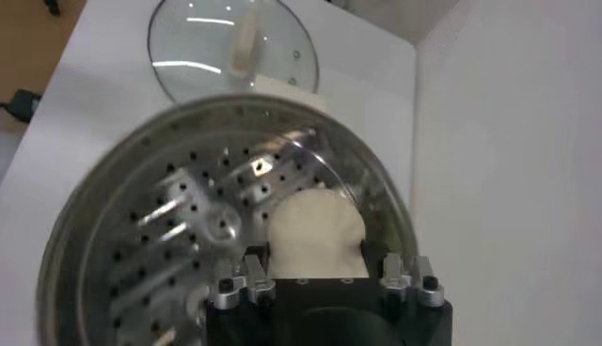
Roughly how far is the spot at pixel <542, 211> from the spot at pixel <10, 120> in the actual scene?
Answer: 1.438 m.
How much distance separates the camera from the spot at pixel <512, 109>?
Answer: 0.450 m.
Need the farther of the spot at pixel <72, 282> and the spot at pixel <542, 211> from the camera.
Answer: The spot at pixel <542, 211>.
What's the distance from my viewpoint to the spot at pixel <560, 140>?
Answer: 0.381 m.
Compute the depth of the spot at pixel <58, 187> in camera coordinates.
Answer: 0.390 m.
